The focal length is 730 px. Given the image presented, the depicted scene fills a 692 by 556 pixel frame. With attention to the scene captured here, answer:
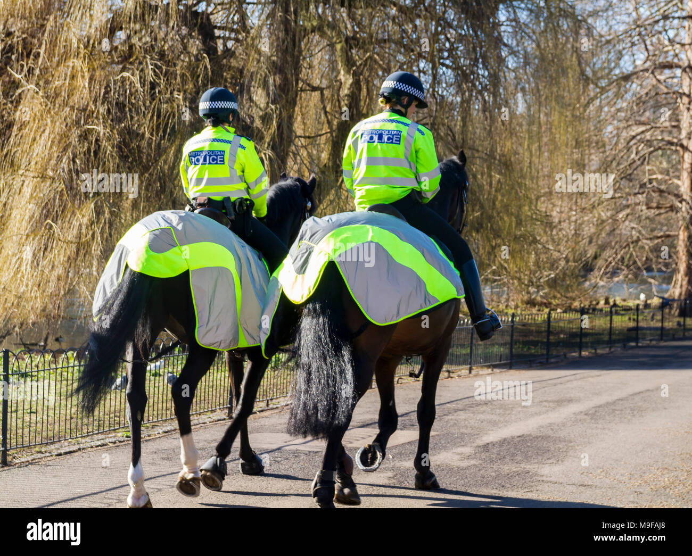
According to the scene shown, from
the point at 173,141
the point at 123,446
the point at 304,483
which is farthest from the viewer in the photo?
the point at 173,141

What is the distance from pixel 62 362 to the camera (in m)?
7.40

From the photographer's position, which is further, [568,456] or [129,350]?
[568,456]

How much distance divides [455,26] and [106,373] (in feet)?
33.0

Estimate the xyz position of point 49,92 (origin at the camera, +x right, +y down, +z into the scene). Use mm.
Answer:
(-4705, -2950, 11523)

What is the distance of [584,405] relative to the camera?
9.41 metres

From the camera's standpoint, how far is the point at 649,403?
967cm

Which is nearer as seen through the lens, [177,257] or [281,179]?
[177,257]

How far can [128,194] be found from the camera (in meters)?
11.6

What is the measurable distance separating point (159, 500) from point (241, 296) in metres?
1.55

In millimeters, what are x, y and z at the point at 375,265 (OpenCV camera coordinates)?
(188, -81, 4617)

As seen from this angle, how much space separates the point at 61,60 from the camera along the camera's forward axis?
1166 cm

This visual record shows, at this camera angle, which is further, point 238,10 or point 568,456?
point 238,10

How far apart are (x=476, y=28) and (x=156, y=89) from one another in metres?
5.64

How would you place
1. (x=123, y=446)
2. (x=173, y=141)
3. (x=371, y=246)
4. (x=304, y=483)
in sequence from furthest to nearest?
(x=173, y=141)
(x=123, y=446)
(x=304, y=483)
(x=371, y=246)

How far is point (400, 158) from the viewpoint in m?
5.27

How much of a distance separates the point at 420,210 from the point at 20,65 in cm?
959

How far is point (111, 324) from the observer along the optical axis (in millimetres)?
4684

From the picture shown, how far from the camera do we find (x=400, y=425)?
8.09m

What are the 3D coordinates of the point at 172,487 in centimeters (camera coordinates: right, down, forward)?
(-131, 158, 548)

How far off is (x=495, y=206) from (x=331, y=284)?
29.9ft

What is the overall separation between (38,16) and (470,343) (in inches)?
362

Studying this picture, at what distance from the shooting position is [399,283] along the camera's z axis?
15.4 ft
